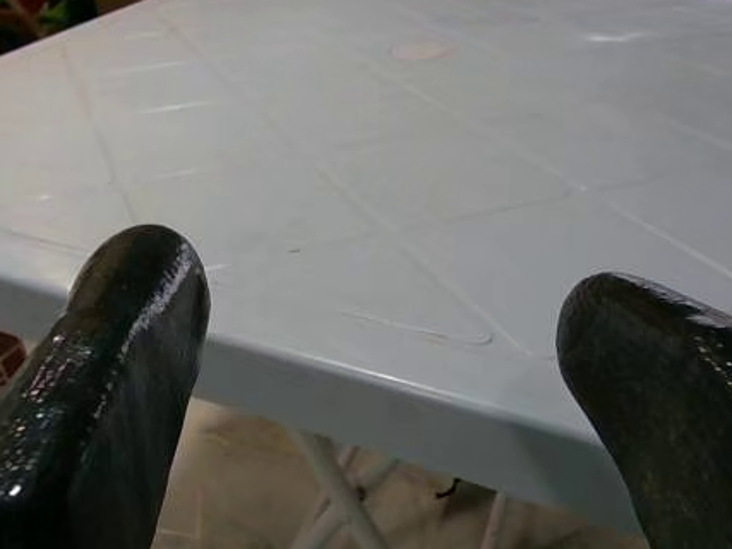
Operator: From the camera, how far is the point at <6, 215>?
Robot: Approximately 0.41 meters
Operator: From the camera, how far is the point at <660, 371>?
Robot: Approximately 0.08 meters
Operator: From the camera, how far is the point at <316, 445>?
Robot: Approximately 0.63 meters
